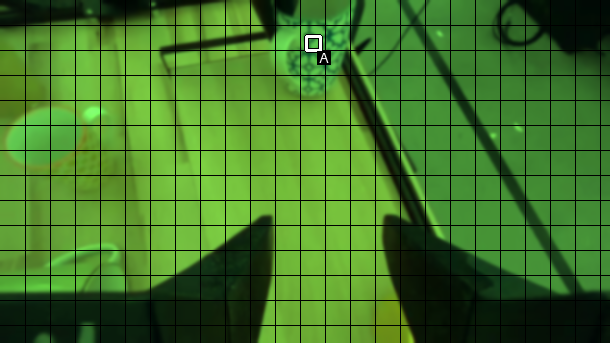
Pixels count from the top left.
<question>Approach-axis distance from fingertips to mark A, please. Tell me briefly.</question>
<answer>Still 21.9 cm.</answer>
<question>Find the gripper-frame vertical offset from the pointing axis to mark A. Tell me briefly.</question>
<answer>Roughly 6.8 cm up.</answer>
